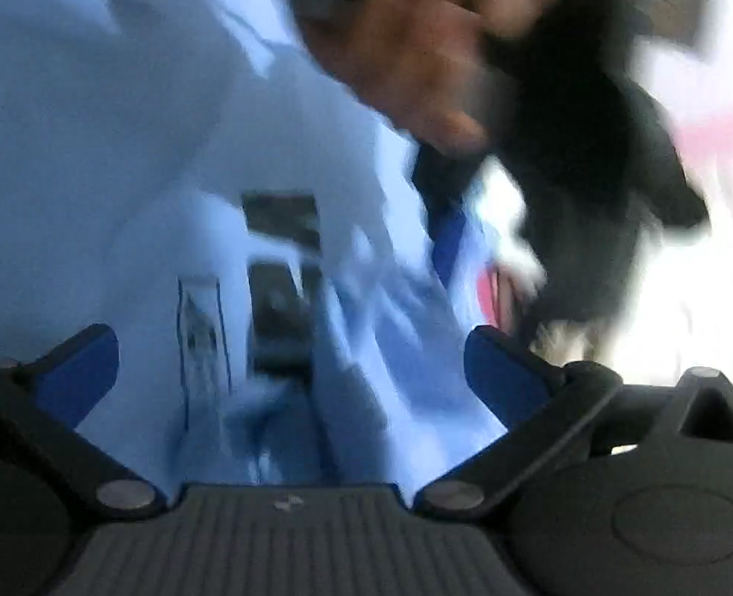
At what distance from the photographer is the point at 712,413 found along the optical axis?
0.266 ft

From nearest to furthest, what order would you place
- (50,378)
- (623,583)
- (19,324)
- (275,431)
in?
(623,583) < (50,378) < (19,324) < (275,431)

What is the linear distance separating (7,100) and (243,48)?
0.464ft

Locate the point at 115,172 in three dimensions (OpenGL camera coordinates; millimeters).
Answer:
(-95, 46, -192)

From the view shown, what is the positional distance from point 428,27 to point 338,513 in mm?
142

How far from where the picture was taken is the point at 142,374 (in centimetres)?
18.0

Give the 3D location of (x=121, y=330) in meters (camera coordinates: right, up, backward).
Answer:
(-0.083, -0.013, -0.179)

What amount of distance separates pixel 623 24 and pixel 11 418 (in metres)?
0.185

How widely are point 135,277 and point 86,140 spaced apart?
0.185 feet

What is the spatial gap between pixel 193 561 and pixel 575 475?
46 mm

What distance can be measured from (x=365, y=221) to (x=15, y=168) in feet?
0.626

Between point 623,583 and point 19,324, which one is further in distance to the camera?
point 19,324

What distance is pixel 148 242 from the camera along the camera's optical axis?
0.197m

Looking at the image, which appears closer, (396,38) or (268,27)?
(396,38)

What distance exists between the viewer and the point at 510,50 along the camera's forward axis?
16.6cm

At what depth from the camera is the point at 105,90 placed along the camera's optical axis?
19.6cm

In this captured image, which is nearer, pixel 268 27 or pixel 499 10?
pixel 499 10

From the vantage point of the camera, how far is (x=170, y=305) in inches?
7.77

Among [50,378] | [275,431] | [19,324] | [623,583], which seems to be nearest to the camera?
[623,583]

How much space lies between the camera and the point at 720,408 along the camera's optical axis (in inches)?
3.13

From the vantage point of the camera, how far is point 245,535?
0.055m

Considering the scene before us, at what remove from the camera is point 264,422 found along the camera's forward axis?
0.213m

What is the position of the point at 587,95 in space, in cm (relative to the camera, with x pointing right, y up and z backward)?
(7.4, 6.3, -16.3)
